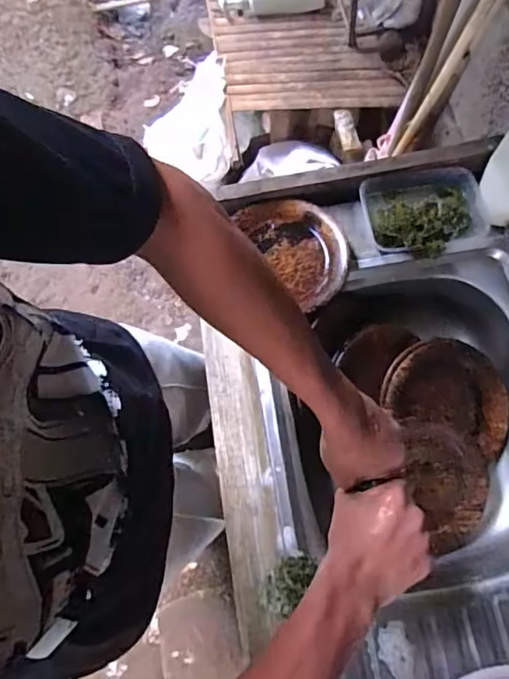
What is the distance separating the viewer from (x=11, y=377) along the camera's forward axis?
0.343 metres

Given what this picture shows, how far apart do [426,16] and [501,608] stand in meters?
1.077

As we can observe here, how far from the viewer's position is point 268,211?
719 millimetres

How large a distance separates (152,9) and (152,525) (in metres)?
2.172

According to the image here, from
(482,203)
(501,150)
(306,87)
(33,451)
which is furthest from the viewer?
(306,87)

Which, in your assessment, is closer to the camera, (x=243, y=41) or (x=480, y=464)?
(x=480, y=464)

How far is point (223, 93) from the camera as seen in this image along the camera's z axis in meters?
1.033

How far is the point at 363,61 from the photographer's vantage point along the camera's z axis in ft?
3.535

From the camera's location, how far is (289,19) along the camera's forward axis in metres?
1.094

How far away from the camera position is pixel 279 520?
0.641 meters

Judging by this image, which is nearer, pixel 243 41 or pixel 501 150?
pixel 501 150

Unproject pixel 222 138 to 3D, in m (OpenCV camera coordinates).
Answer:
(-0.062, -0.445, 1.045)

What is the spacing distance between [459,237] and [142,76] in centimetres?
171.9

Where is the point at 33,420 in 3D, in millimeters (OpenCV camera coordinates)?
(-148, 48, 377)

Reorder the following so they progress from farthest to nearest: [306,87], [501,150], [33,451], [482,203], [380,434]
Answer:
[306,87], [482,203], [501,150], [380,434], [33,451]

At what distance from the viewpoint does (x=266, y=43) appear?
1069 mm

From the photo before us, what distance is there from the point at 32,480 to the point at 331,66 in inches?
41.23

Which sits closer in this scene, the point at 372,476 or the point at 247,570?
the point at 372,476

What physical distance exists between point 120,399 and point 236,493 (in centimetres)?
21.1

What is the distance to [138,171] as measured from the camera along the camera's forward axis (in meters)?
0.290

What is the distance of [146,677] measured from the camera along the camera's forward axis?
140.8 cm

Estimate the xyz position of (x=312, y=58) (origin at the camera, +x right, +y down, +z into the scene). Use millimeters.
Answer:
(136, -652, 1056)

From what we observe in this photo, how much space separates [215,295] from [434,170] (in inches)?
19.05
